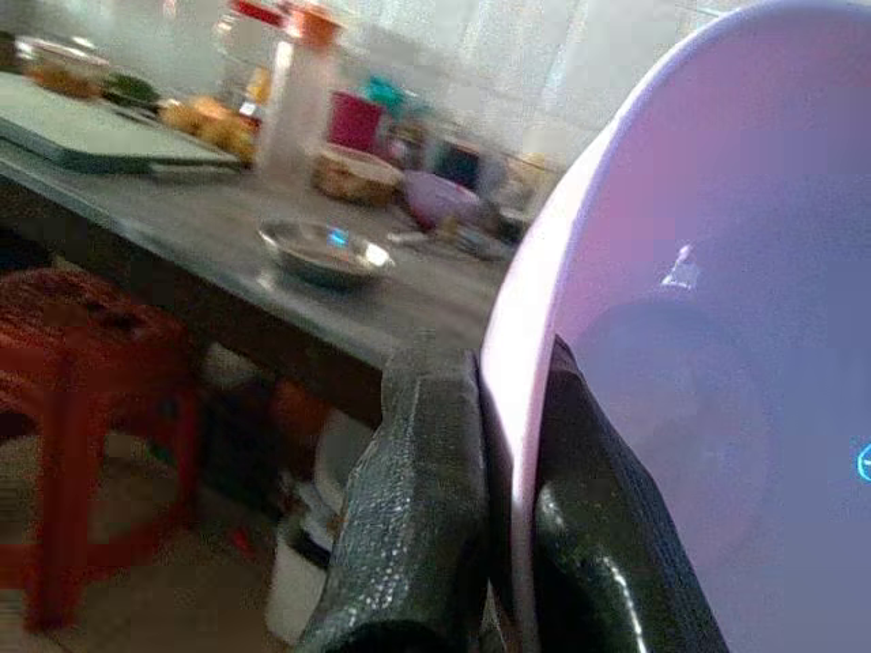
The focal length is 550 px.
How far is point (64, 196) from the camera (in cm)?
52.5
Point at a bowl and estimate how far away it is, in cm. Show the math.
Position in the image: (309, 245)
Opposite edges: (264, 243), (388, 267)
Apparent size = sqrt((388 - 264)^2 + (267 - 243)^2) = 126 px
Real size: about 12.2 cm
Distance from the camera = focal length * real size / apparent size = 550 * 12.2 / 126 = 53.3 cm
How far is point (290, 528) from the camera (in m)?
0.86
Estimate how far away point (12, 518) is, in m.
0.94
